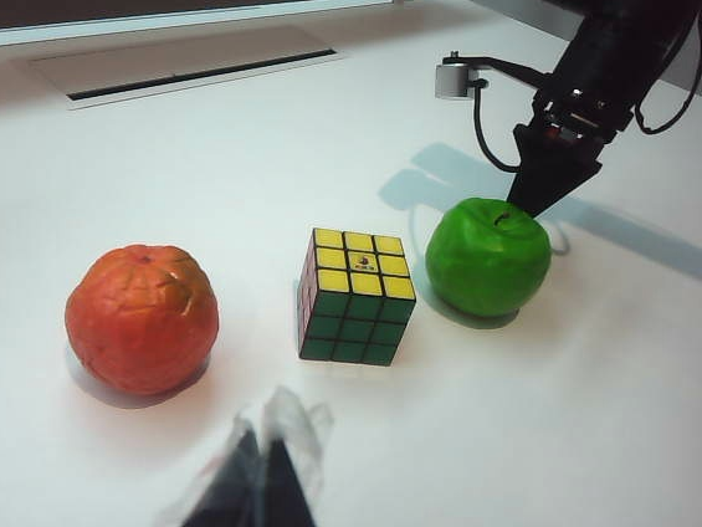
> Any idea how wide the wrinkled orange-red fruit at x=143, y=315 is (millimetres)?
roughly 72 mm
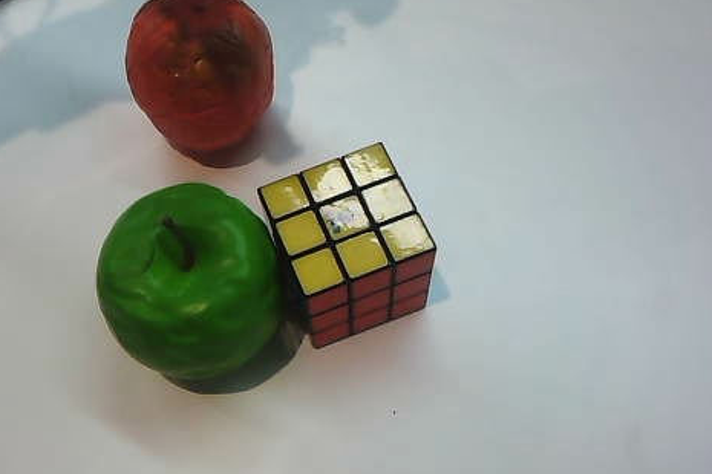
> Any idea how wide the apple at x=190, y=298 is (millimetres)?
roughly 73 mm
